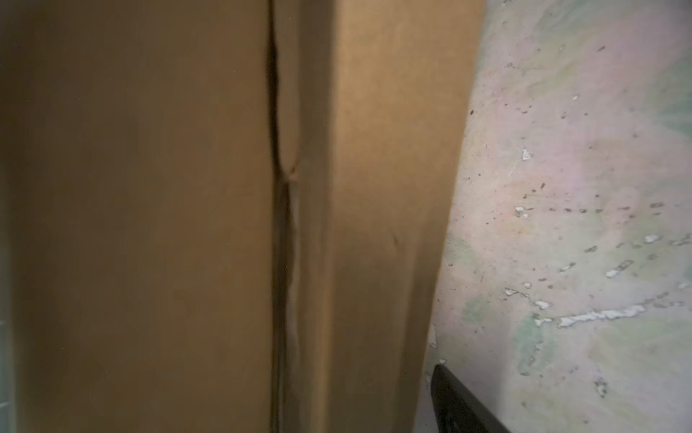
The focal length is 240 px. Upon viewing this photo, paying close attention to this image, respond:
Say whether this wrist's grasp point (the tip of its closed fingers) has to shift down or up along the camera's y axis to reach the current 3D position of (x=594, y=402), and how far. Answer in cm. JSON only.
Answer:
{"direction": "down", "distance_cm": 2.7}

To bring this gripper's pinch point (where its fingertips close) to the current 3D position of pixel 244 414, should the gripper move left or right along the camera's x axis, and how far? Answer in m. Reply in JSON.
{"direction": "left", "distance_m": 0.051}

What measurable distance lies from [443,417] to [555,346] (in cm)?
10.0

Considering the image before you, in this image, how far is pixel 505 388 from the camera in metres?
0.150

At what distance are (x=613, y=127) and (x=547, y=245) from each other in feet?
0.195

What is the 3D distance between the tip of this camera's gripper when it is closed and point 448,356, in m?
0.120

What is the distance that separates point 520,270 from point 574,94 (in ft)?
0.303

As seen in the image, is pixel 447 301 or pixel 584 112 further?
pixel 447 301

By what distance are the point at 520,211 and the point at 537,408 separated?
0.348 ft

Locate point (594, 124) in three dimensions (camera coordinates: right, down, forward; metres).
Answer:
(0.131, -0.053, 0.123)

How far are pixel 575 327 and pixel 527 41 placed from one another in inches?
6.04

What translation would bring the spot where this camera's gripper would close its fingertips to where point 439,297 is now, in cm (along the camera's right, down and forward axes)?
(7.8, -0.8, 8.6)

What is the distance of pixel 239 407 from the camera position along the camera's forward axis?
84 millimetres

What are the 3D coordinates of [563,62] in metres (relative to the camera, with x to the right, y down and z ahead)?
(0.123, -0.088, 0.132)

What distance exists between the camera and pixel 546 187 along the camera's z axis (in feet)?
0.447

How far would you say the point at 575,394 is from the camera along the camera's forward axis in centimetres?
12.7

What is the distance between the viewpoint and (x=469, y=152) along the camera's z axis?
0.166 metres

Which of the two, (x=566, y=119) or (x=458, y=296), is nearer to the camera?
(x=566, y=119)

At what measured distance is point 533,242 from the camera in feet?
0.461

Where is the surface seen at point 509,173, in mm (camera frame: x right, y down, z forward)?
(107, -36, 149)

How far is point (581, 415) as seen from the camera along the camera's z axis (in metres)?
0.126

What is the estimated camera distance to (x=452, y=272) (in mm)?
173

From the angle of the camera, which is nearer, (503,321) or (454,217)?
(503,321)

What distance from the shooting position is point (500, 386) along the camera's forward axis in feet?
0.500

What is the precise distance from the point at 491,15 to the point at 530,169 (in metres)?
0.099
